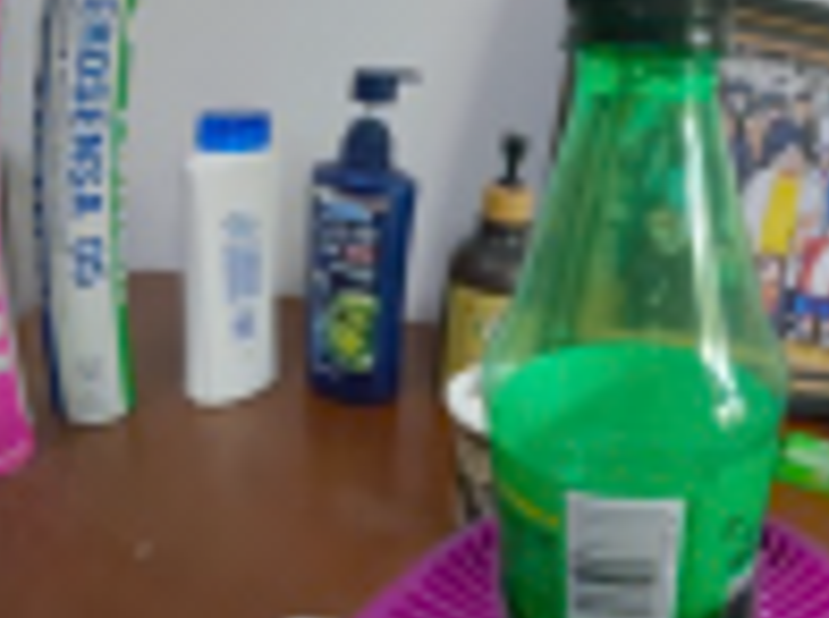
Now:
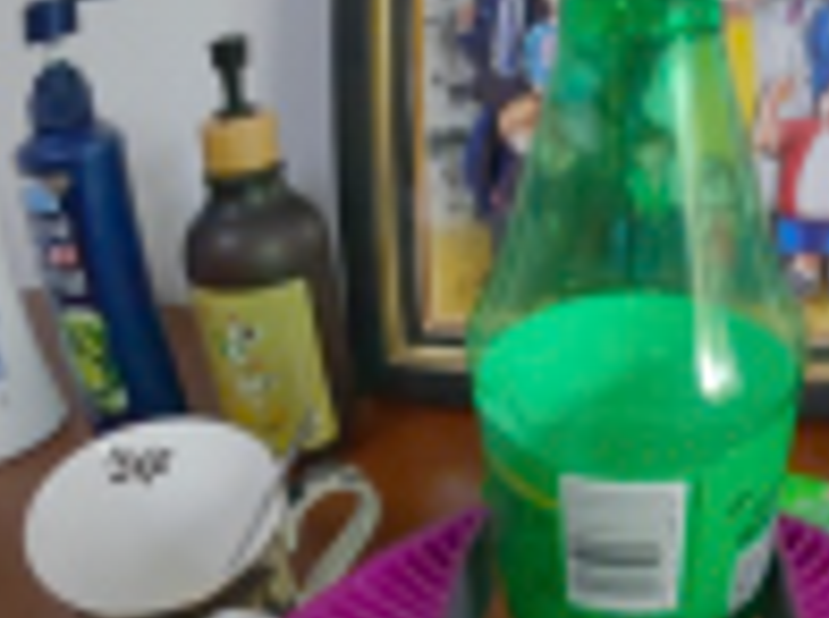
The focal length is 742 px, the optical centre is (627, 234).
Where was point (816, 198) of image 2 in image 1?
[818, 285]
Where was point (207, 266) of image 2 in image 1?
[473, 277]
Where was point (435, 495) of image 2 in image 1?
hidden
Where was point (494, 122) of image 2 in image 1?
hidden
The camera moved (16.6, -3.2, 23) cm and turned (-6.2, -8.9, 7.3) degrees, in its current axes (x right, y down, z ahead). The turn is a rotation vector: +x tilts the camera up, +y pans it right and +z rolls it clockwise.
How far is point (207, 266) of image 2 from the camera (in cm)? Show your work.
In image 1: (473, 277)
Lens distortion: too large to triangulate
Depth by eye ≈ 29.2 cm
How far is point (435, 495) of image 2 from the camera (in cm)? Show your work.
In image 1: hidden, so can't triangulate
Depth by eye ≈ 32.8 cm
